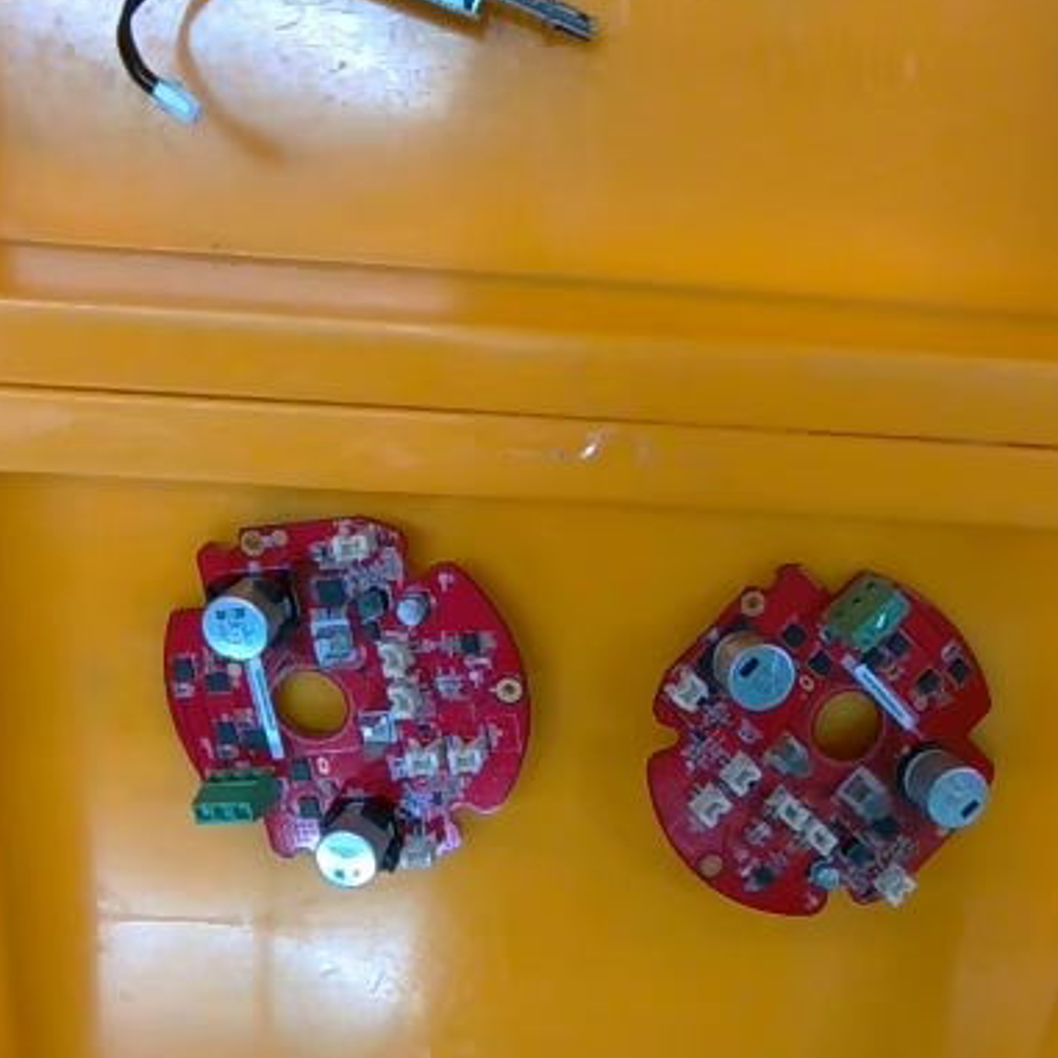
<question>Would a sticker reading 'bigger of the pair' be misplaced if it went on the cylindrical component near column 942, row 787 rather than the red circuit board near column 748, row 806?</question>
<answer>yes</answer>
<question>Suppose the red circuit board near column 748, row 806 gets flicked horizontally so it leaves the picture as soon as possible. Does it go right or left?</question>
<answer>right</answer>
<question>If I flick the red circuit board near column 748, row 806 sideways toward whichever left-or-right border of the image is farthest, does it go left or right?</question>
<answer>left</answer>
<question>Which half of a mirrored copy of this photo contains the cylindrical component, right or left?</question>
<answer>left</answer>
